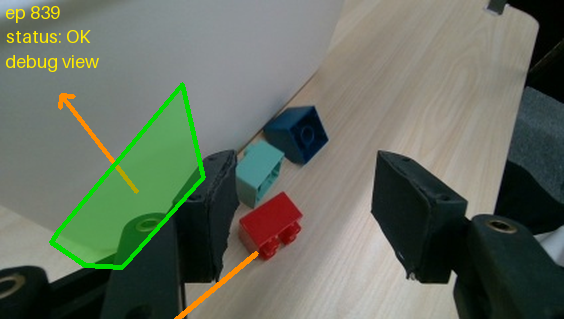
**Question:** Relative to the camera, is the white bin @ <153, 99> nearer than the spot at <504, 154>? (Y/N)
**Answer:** Y.

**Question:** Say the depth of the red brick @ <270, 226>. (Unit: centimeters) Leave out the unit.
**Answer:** 15.8

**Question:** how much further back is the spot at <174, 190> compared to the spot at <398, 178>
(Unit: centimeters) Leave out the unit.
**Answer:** 7.3

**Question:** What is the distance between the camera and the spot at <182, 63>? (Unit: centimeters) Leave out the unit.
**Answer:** 10.3

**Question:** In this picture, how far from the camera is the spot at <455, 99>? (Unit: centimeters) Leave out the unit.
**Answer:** 28.4

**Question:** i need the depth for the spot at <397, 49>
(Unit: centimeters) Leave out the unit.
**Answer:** 31.4

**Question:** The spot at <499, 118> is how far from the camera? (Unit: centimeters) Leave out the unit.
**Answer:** 27.7

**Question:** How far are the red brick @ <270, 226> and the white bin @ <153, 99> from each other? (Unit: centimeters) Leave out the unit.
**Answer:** 9.0

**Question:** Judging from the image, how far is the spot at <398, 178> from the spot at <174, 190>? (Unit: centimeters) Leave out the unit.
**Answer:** 11.9

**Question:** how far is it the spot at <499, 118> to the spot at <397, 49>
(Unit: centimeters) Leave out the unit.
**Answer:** 12.3

